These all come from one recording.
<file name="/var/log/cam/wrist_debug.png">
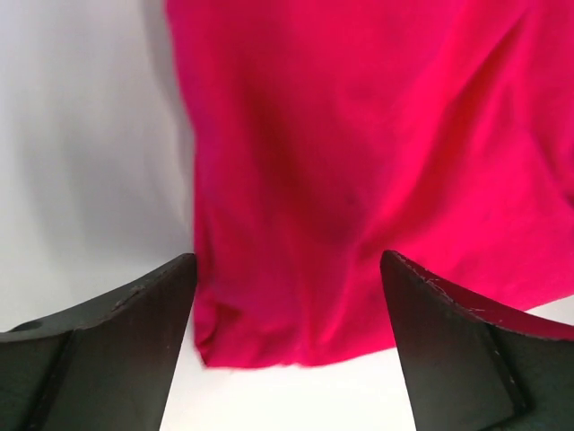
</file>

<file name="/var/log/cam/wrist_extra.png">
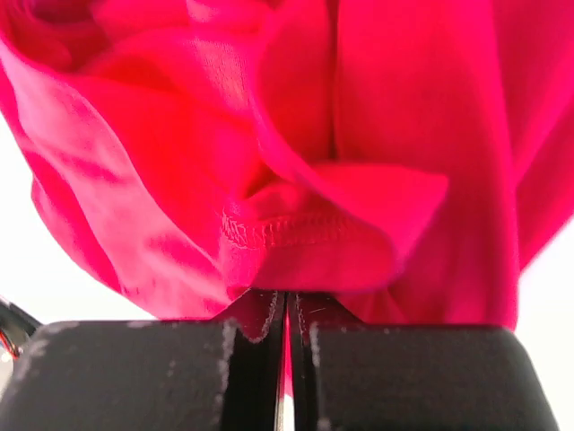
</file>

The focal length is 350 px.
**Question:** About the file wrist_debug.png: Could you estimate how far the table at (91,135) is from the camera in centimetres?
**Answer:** ~12.8 centimetres

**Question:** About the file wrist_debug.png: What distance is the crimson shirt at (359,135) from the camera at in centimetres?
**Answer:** ~14.6 centimetres

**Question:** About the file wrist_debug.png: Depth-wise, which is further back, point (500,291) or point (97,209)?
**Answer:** point (500,291)

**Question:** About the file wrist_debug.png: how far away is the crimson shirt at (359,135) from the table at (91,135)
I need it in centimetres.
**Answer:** ~10.5 centimetres

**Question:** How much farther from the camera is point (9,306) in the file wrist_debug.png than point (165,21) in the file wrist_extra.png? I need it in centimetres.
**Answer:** 2.1 centimetres

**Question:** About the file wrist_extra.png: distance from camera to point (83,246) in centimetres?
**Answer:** ~20.2 centimetres

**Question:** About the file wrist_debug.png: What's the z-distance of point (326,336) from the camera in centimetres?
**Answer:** ~16.8 centimetres

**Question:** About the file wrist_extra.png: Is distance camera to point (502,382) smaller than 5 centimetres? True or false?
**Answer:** true

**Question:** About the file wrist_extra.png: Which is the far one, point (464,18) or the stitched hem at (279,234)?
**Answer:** the stitched hem at (279,234)

